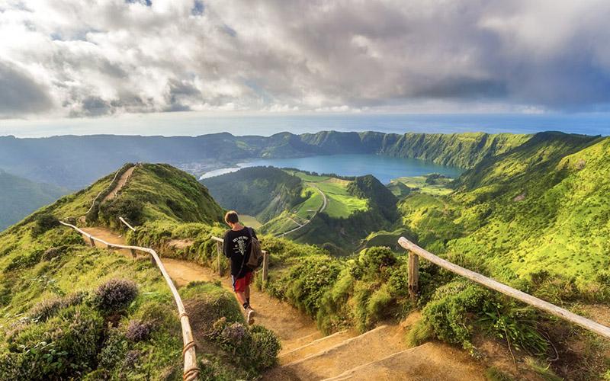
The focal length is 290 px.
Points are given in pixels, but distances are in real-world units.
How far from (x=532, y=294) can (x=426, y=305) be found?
96.0 inches

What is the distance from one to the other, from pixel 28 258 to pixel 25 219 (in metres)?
26.5

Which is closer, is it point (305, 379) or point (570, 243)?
point (305, 379)

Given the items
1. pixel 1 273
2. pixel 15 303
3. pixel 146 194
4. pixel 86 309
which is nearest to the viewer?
pixel 86 309

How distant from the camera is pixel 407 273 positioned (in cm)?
762

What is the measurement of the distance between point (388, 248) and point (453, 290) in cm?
268

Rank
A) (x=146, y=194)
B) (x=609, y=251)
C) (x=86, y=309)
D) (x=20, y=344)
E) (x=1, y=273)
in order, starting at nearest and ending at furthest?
(x=20, y=344), (x=86, y=309), (x=1, y=273), (x=146, y=194), (x=609, y=251)

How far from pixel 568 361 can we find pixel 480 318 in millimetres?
1432

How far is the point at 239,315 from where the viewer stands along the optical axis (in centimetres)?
661

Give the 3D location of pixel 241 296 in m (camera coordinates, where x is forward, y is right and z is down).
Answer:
(8.38, -1.85, 3.09)

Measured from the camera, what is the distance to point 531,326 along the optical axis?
5.59 m

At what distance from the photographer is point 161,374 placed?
4504mm

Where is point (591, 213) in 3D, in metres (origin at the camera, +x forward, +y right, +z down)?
(78.81, 78.31, 6.36)

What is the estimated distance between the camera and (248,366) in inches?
215

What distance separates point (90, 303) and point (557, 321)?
9.60m

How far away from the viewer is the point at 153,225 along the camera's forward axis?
21203 mm

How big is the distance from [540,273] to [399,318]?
14.2ft

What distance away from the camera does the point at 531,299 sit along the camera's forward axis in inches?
195

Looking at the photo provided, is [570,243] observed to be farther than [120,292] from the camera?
Yes

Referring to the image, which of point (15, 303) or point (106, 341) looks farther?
point (15, 303)

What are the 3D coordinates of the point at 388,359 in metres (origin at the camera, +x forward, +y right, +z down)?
(5.69, 1.65, 3.33)

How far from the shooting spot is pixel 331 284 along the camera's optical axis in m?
10.0

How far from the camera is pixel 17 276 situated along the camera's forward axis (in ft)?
53.5
